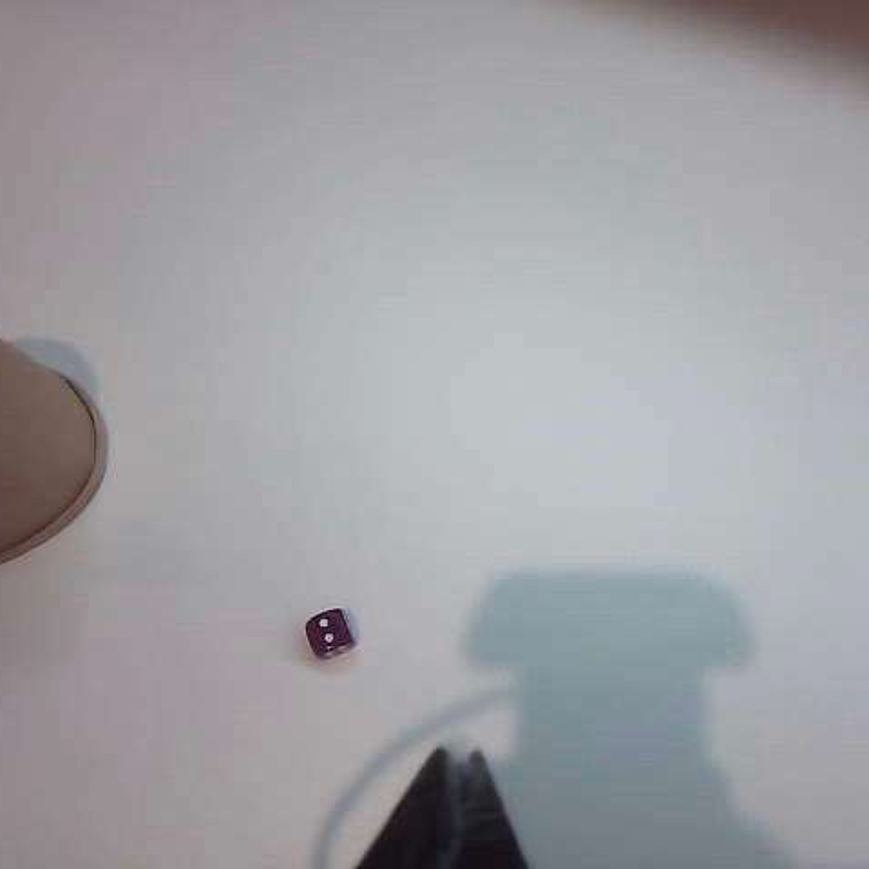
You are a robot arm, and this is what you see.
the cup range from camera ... 10 inches
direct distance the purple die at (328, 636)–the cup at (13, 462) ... 4 inches
